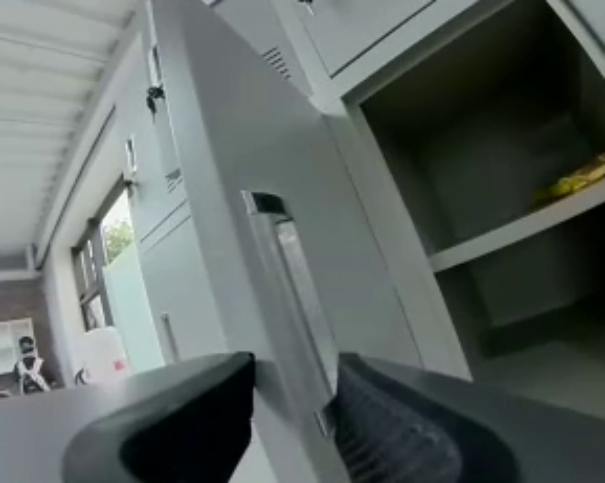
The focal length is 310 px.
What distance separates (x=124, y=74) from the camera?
5.277 ft

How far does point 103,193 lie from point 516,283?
10.561ft

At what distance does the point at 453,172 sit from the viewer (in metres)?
0.642

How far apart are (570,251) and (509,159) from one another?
0.734 ft

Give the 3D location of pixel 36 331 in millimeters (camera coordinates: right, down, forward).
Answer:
(-3661, 1355, 3594)

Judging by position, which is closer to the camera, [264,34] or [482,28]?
[482,28]

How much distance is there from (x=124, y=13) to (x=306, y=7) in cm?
178.2

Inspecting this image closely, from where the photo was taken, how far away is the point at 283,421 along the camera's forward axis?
110mm

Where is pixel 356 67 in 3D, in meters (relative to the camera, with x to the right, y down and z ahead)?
(0.065, -0.204, 0.333)

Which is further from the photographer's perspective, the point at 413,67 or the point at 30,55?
the point at 30,55

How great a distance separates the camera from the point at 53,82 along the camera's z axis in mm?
1635

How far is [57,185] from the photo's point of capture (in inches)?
102.34

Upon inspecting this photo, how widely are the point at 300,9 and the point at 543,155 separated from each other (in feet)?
1.775

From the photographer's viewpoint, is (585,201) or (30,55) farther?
(30,55)

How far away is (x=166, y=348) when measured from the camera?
0.667 meters

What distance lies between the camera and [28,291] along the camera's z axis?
3661 millimetres

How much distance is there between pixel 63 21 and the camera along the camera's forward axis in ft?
4.168

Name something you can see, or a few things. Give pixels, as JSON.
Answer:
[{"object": "handle", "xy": [285, 281]}, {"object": "door", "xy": [222, 176]}]
